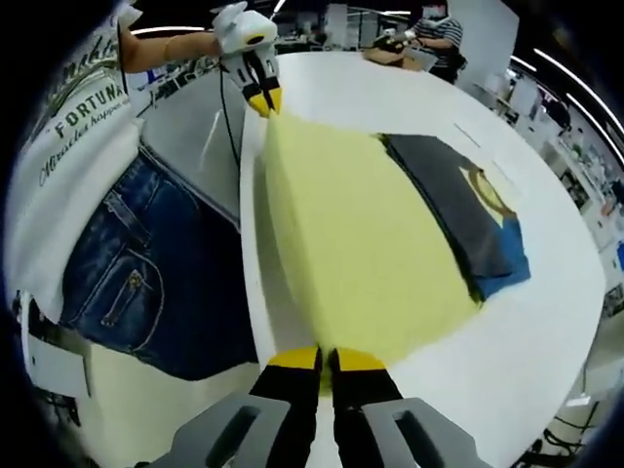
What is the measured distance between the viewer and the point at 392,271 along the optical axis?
0.631 ft

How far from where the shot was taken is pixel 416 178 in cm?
26.6

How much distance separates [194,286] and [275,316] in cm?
9.8

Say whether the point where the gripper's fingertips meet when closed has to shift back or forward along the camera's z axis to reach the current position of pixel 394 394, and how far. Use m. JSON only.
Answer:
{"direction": "back", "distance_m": 0.068}

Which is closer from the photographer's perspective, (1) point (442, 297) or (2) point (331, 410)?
(2) point (331, 410)

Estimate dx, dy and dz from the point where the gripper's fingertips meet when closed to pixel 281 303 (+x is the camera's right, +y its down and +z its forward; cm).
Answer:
(-5.2, -0.2, 7.3)

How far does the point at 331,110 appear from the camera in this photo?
0.404m

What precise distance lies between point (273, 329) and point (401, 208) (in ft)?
0.653

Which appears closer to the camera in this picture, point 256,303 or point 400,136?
point 256,303

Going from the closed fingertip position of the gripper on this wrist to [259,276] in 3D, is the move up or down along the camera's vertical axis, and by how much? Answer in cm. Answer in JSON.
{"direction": "up", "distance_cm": 2.8}

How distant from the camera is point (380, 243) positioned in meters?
0.205

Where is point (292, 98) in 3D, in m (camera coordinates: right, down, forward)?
(-0.080, -0.415, 0.451)

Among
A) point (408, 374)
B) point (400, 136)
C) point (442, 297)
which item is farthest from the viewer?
point (400, 136)

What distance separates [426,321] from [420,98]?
0.717 metres

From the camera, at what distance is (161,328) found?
150 mm

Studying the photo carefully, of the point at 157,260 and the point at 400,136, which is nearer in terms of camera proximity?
the point at 157,260

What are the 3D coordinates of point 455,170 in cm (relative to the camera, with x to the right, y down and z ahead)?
(23.7, -14.3, 29.2)

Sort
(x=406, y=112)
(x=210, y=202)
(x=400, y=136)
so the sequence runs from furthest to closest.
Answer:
(x=406, y=112) > (x=400, y=136) > (x=210, y=202)

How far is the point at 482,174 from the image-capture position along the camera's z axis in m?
0.308

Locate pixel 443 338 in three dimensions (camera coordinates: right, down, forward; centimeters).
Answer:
(12.5, 9.1, 17.4)

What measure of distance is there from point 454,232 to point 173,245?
0.316m

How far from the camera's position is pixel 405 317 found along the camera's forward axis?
0.174 meters

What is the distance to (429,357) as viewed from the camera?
0.558 feet

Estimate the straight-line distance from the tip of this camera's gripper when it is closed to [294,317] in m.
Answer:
0.078

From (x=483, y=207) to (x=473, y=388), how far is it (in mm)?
262

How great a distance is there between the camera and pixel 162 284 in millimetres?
149

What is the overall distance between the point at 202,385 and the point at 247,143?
1.008 m
